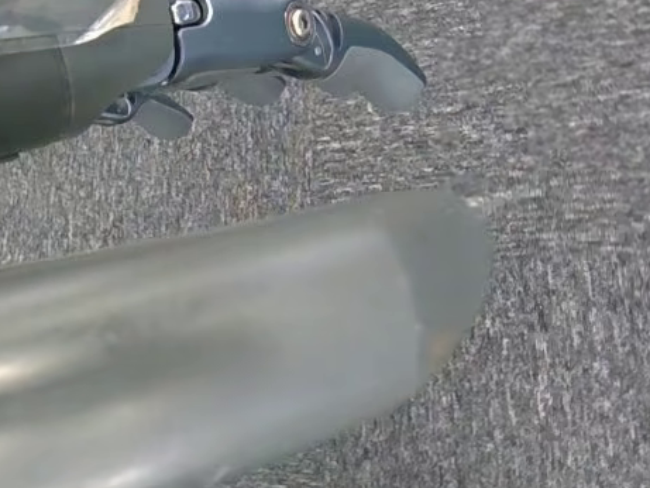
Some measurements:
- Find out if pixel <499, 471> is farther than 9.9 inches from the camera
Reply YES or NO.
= YES.
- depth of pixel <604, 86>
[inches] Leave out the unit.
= 15.7
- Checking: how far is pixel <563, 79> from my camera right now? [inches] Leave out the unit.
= 15.9
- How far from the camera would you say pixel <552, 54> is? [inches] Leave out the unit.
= 16.1
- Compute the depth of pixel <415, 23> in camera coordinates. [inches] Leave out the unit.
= 17.1
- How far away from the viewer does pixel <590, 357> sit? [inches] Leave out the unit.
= 14.6
